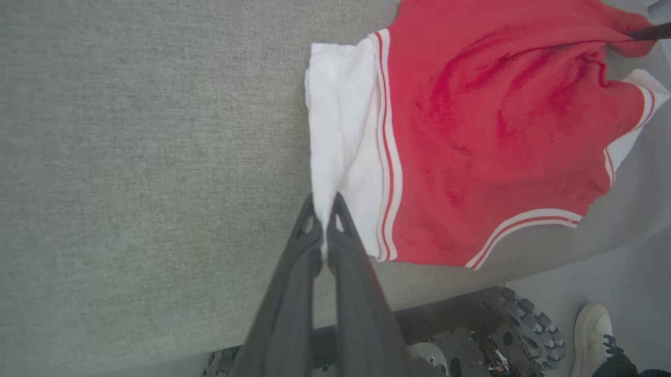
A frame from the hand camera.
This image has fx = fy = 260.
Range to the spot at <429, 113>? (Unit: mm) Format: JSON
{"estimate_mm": 196}
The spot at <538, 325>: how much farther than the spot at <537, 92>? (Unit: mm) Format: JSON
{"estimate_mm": 221}
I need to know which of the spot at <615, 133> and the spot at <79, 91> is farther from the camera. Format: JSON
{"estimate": "spot at <615, 133>"}
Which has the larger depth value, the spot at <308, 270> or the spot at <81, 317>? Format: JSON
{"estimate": "spot at <81, 317>"}
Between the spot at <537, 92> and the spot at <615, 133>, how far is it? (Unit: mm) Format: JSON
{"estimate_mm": 112}
